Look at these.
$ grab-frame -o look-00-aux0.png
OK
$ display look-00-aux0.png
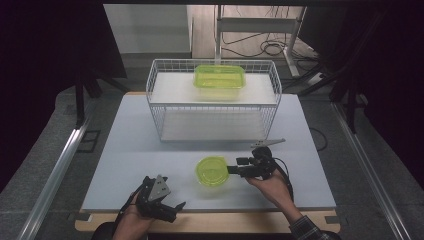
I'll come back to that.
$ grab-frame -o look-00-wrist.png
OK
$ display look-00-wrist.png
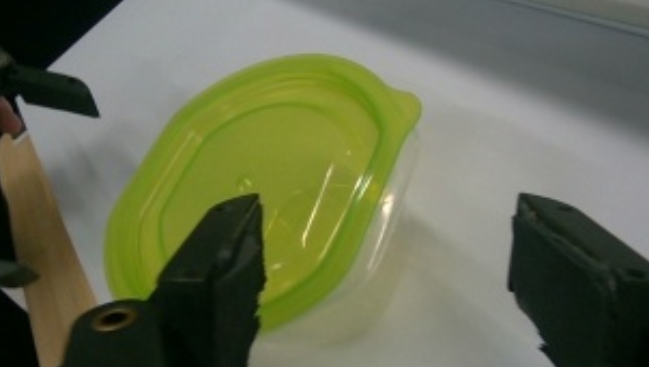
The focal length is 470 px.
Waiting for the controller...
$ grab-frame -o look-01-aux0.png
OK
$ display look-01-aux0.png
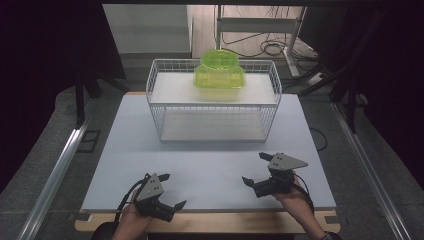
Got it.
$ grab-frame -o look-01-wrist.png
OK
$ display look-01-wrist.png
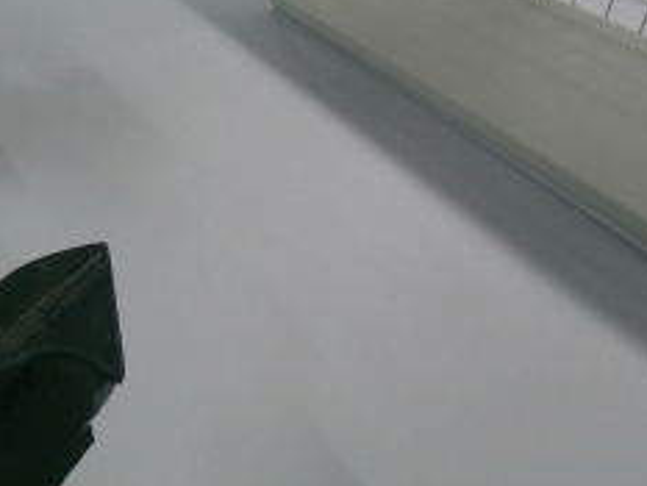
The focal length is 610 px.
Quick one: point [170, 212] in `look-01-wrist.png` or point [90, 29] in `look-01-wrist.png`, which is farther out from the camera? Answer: point [90, 29] in `look-01-wrist.png`
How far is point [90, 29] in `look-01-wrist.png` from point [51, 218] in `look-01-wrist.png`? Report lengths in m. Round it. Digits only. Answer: 0.18
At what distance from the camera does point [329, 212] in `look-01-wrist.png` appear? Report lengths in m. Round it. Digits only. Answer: 0.26
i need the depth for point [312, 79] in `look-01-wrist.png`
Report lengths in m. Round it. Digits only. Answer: 0.34
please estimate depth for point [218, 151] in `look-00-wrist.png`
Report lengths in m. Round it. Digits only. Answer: 0.18
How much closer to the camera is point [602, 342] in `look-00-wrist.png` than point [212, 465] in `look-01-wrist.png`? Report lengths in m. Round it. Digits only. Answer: 0.12
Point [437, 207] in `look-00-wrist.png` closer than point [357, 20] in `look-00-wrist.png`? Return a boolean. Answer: true
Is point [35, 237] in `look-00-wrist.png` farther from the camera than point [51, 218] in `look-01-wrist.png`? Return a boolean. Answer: true
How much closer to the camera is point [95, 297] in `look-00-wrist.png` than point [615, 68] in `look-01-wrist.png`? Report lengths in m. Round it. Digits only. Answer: 0.07
